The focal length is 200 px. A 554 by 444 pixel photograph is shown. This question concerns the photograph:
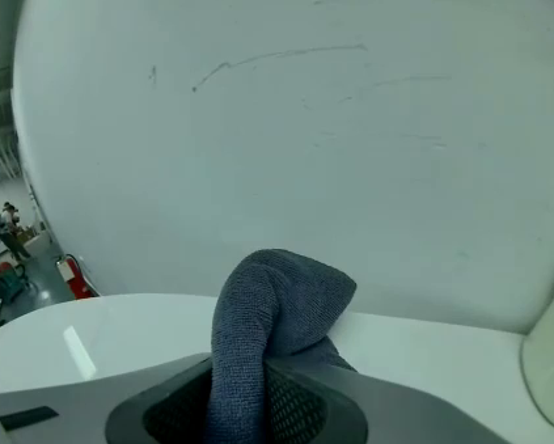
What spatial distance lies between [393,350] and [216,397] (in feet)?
0.356

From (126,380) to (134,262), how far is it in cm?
39.1

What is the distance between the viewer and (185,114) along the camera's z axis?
0.512 feet

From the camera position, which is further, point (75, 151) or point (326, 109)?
point (75, 151)

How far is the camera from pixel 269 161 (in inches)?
5.60

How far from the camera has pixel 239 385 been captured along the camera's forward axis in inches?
2.73

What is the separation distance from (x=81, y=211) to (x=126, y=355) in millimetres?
600

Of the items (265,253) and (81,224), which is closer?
(265,253)

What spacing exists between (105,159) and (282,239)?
12.31 inches

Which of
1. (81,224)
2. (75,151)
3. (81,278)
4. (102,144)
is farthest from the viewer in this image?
(81,278)

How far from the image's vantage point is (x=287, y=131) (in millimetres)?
129

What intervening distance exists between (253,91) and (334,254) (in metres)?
0.128

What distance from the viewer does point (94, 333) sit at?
10.8 centimetres

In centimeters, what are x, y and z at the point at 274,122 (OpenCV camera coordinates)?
(0.0, -6.7, 13.0)

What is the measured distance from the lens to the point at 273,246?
168mm

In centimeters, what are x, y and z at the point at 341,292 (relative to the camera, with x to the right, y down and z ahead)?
(4.1, 4.3, 11.8)

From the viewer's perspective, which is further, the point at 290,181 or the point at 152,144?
the point at 152,144

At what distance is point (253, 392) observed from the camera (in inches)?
2.76

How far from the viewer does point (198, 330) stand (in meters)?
0.121

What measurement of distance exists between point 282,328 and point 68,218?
1.033 meters

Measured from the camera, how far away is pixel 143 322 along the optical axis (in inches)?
4.88

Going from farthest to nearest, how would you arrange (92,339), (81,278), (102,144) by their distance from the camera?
(81,278) > (102,144) > (92,339)

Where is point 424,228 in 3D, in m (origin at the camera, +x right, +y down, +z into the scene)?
(0.090, 0.001, 0.111)
